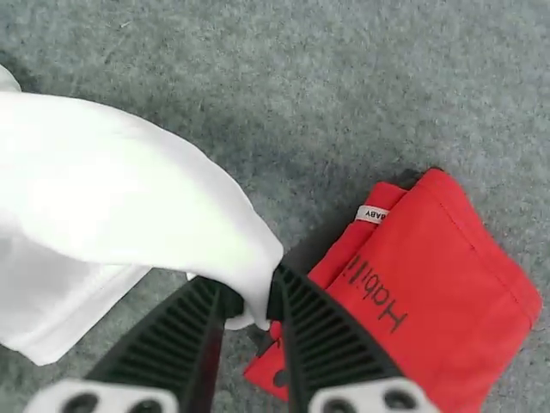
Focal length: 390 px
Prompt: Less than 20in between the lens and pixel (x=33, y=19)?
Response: yep

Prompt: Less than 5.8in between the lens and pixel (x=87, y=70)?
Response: nope

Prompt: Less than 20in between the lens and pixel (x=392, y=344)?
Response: yep

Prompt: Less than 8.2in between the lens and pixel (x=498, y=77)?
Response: nope

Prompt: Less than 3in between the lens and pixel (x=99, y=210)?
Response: nope

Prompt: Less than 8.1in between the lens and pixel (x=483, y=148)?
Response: nope

